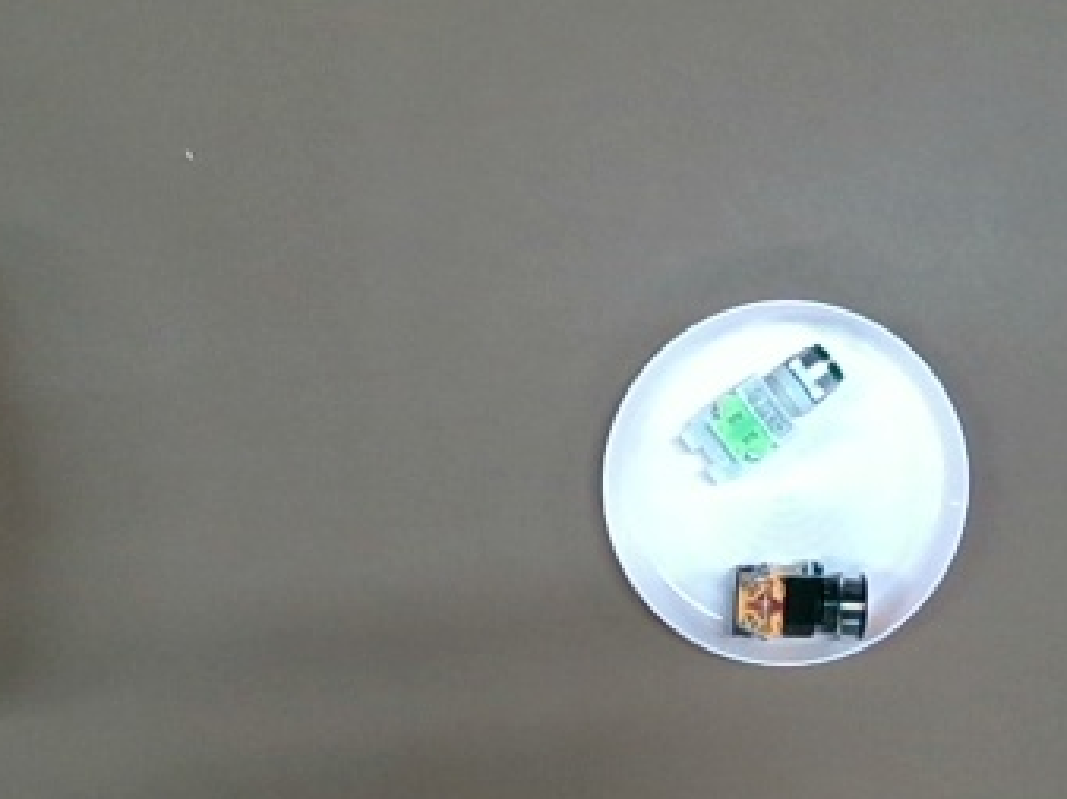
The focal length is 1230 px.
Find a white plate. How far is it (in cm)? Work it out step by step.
Location: (901, 446)
Edge pixels: (655, 354), (914, 613)
Span in pixels = sqrt((914 - 655)**2 + (613 - 354)**2) = 366 px
True span ~ 18.6 cm
Depth = focal length * true span / span in pixels = 1230 * 18.6 / 366 = 62.5 cm
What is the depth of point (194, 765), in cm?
64.1
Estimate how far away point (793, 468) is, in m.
0.629
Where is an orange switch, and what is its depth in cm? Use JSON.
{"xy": [787, 598], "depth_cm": 60.8}
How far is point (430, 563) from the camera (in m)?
0.634
